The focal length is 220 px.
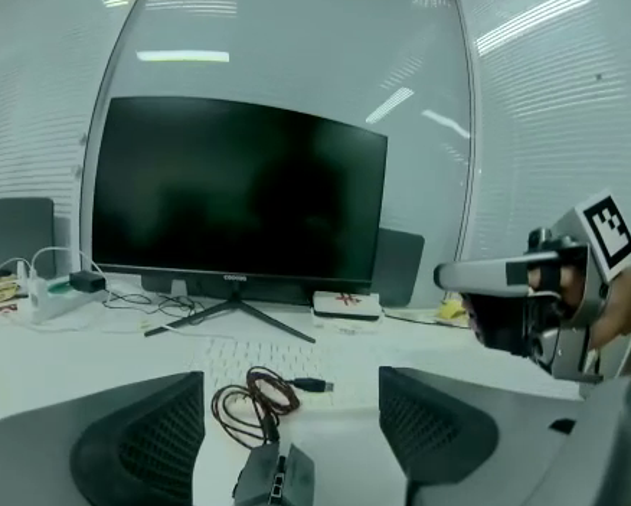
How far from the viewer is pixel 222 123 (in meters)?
0.370

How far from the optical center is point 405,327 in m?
0.552

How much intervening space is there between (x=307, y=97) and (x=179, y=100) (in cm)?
35.4

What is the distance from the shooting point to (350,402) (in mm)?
239

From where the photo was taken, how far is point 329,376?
281mm

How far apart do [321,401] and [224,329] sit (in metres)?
0.263

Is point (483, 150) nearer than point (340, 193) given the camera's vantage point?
No

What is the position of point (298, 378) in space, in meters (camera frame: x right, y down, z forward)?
(-0.020, 0.161, 0.253)

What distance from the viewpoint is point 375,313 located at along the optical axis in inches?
19.76

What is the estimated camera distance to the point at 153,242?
35.4 centimetres

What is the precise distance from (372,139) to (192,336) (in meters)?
0.573

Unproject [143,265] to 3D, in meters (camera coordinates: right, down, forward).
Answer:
(-0.335, 0.021, 0.351)

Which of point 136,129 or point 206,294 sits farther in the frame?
point 206,294

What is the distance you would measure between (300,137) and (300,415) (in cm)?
47.8

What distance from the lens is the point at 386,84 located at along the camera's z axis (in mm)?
608

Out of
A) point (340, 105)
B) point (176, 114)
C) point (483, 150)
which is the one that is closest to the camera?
point (176, 114)

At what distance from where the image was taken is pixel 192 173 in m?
0.364

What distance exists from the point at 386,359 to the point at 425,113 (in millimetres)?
787

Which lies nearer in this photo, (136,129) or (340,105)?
(136,129)

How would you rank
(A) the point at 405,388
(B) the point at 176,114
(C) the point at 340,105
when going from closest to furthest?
(A) the point at 405,388 < (B) the point at 176,114 < (C) the point at 340,105

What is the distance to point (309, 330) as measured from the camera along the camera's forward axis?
0.465 metres

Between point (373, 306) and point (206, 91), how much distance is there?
716mm

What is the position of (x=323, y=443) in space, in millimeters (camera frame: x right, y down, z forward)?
(13, 214, 194)
